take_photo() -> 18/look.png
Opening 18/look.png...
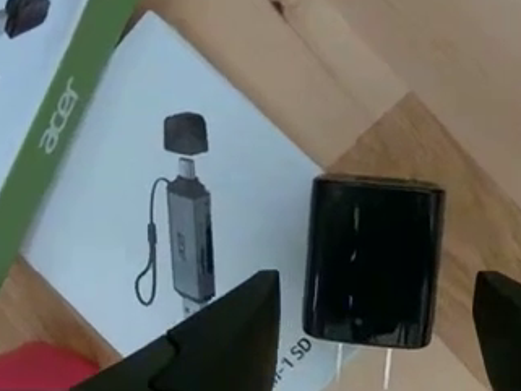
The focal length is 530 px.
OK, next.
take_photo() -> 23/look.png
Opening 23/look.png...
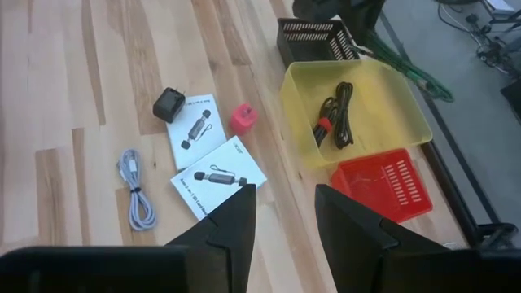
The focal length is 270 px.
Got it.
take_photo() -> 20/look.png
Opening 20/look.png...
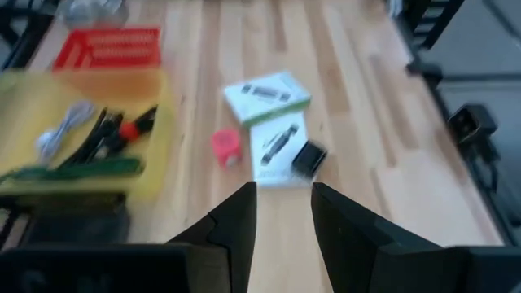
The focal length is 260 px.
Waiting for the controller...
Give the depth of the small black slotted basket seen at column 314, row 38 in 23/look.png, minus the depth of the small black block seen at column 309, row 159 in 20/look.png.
236 mm
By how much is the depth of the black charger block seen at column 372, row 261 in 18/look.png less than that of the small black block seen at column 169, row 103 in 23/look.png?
258 mm
